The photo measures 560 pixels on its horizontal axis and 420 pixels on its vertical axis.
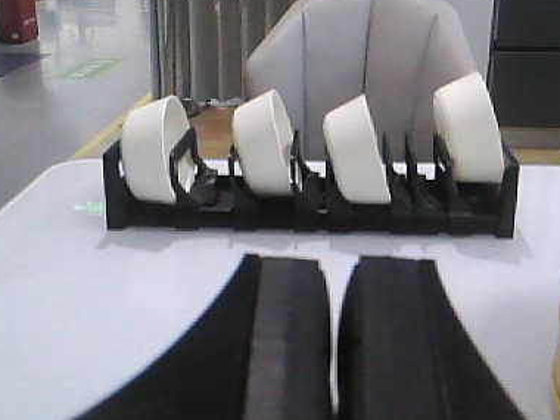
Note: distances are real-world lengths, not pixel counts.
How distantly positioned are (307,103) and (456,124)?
88.2 centimetres

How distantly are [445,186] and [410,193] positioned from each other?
0.125 ft

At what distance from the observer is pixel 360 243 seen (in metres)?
0.702

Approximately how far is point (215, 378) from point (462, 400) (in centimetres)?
2.8

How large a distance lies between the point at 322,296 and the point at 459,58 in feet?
4.558

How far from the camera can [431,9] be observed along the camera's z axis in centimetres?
148.4

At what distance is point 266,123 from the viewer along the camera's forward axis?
28.06 inches

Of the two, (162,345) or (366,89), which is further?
(366,89)

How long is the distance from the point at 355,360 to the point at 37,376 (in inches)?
18.39

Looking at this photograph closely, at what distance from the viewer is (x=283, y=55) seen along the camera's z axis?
1510 mm

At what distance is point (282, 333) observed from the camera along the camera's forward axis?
0.095m

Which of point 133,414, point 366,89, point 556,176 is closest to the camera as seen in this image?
point 133,414

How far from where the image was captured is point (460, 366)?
0.292 feet

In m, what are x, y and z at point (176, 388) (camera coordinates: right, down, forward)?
(-0.011, 0.019, 0.082)

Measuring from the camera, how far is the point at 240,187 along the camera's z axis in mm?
768

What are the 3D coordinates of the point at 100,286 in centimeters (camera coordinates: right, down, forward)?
(-14.9, 6.3, 63.0)

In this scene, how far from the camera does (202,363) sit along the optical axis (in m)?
0.087

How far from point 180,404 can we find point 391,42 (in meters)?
1.507

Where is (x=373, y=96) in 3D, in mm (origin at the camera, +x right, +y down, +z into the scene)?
(203, -246, 1548)

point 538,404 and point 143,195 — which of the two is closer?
point 538,404

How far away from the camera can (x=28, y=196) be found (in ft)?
2.691

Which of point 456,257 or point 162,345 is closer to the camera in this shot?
point 162,345

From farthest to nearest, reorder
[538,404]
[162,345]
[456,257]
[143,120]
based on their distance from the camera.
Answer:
[143,120], [456,257], [162,345], [538,404]
